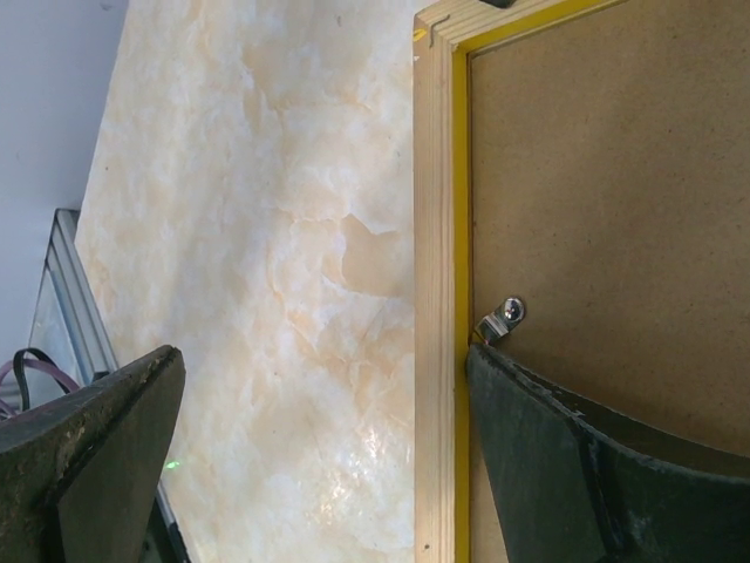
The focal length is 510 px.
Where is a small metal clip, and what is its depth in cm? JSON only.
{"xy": [498, 323], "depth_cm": 14.7}
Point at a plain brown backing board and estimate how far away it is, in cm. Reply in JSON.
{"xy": [654, 110], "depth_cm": 11.8}
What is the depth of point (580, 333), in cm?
13.0
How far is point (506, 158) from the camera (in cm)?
14.6
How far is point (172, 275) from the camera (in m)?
0.332
